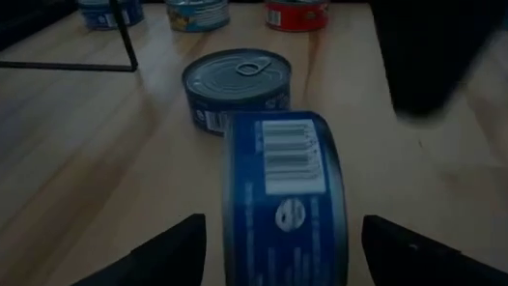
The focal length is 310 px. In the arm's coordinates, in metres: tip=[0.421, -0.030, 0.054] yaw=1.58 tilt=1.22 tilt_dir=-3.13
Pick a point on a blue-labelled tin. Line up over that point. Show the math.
Blue-labelled tin: at (284, 208)
Where the gripper would land: (288, 231)
Gap right in the image ≈ -0.003 m
Gap up in the image ≈ -0.013 m, ignoring height (the point only appears above the landing spot because of the viewpoint)
Image right, in the arm's axes = (cos(yaw), sin(yaw)) = (cos(1.58), sin(1.58)) = (-0.009, 1.000)
Image up, in the arm's axes = (-sin(yaw), cos(yaw)) = (-1.000, -0.009)
Move = gap right × image right + gap up × image up = -0.003 × (-0.009, 1.000) + (-0.013) × (-1.000, -0.009) = (0.013, -0.003) m
New position = tip + move = (0.421, -0.030) + (0.013, -0.003) = (0.434, -0.033) m
Length of the move = √(0.013² + (-0.003)²) = 0.013 m
Lined up to begin with (within 0.02 m)? 0.013 < 0.02, so yes
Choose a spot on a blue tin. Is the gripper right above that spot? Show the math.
Blue tin: at (196, 15)
Where the gripper would land: (288, 231)
Gap right in the image ≈ -0.088 m
Gap up in the image ≈ 0.348 m
Image right, in the arm's axes = (cos(yaw), sin(yaw)) = (cos(1.58), sin(1.58)) = (-0.009, 1.000)
Image up, in the arm's axes = (-sin(yaw), cos(yaw)) = (-1.000, -0.009)
Move = gap right × image right + gap up × image up = -0.088 × (-0.009, 1.000) + 0.348 × (-1.000, -0.009) = (-0.347, -0.091) m
New position = tip + move = (0.421, -0.030) + (-0.347, -0.091) = (0.074, -0.121) m
Length of the move = √((-0.347)² + (-0.091)²) = 0.359 m
Lined up (within 0.02 m)? 0.359 ≥ 0.02, so no
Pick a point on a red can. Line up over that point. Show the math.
Red can: at (293, 15)
Where the gripper would land: (288, 231)
Gap right in the image ≈ 0.029 m
Gap up in the image ≈ 0.330 m
Image right, in the arm's axes = (cos(yaw), sin(yaw)) = (cos(1.58), sin(1.58)) = (-0.009, 1.000)
Image up, in the arm's axes = (-sin(yaw), cos(yaw)) = (-1.000, -0.009)
Move = gap right × image right + gap up × image up = 0.029 × (-0.009, 1.000) + 0.330 × (-1.000, -0.009) = (-0.330, 0.026) m
New position = tip + move = (0.421, -0.030) + (-0.330, 0.026) = (0.091, -0.004) m
Length of the move = √((-0.330)² + 0.026²) = 0.331 m
Lined up to begin with (within 0.02 m)? 0.331 ≥ 0.02, so no
